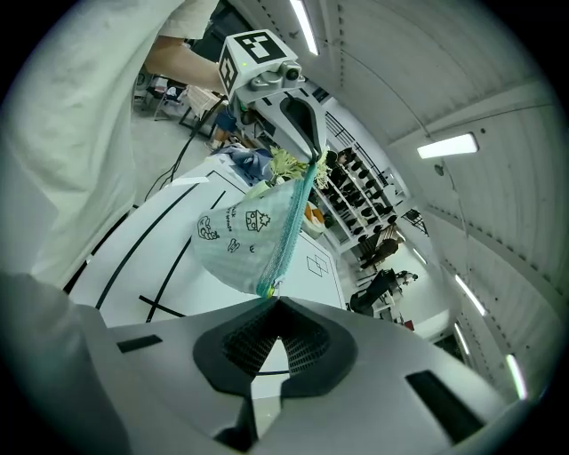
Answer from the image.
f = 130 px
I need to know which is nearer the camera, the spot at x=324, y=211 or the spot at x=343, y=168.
The spot at x=343, y=168.
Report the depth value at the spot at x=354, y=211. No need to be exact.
2.9m.
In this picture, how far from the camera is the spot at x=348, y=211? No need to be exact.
3.0m.
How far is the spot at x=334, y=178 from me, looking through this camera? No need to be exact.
2.7m.
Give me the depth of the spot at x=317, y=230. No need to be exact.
2.8m.
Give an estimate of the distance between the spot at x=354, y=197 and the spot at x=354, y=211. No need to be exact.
0.3m.
